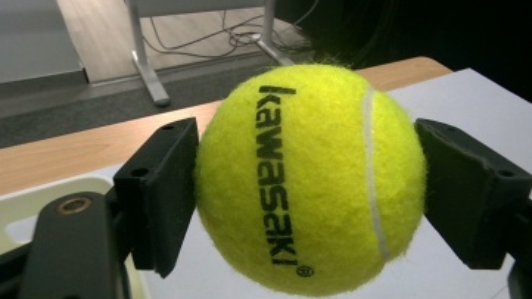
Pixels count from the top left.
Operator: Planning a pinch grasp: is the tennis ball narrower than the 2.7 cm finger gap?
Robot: no
